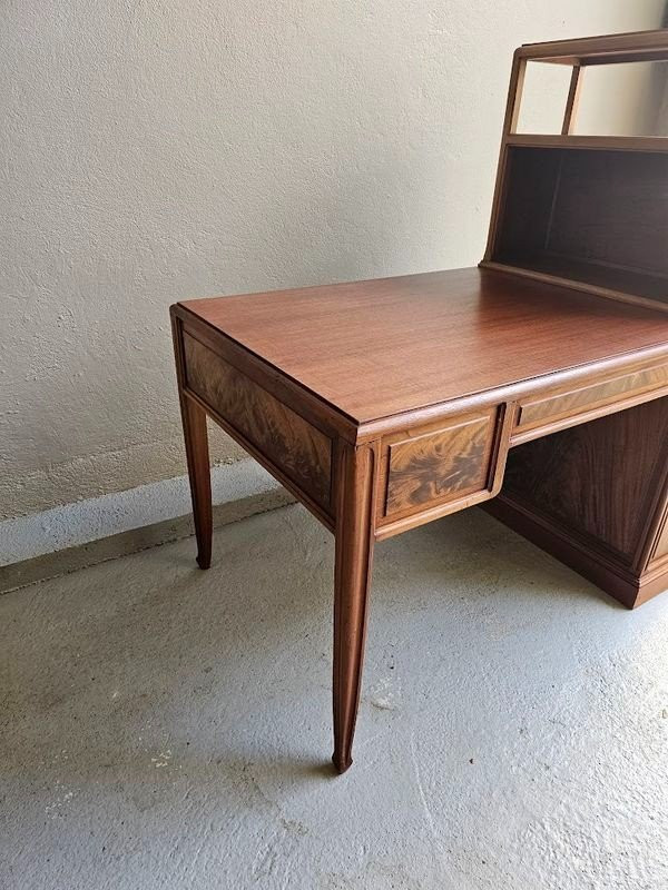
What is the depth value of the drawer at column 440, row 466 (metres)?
1.788 m
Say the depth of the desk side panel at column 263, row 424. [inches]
77.4 in
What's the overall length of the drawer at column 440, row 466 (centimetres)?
33.1 cm
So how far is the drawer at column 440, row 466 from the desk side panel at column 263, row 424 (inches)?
17.2 in
